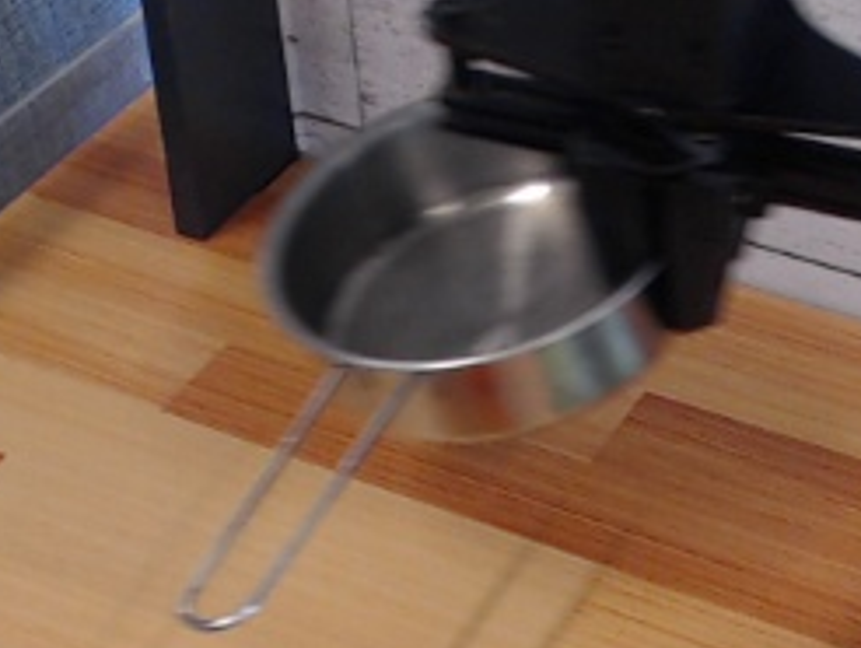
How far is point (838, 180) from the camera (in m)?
0.427
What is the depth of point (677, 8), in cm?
39.4
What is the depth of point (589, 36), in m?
0.407
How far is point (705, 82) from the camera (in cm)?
40.7
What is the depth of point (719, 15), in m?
0.393
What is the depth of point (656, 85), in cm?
41.2
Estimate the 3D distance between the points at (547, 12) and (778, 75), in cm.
5.0
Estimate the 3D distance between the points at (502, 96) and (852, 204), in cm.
7.6
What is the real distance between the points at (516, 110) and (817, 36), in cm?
6.4
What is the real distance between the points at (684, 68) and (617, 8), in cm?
1.7
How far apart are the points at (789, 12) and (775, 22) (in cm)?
0.4
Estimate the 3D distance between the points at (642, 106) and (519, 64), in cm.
2.8
